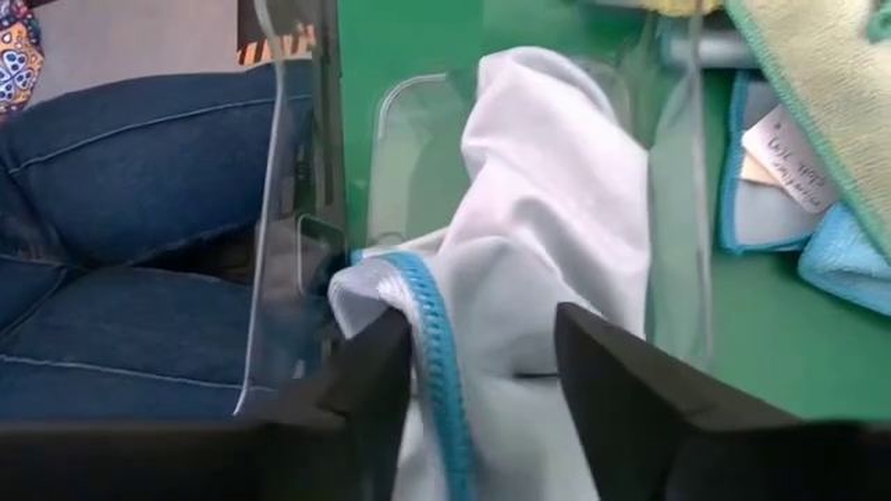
the blue towel @ (842,265) L-R distance from jaws (cm) = right by 15.7
distance, fingertips to the white label @ (774,141) (cm) = 18.8
tool tip to the blue towel @ (842,265) along axis (cm) = 7.9
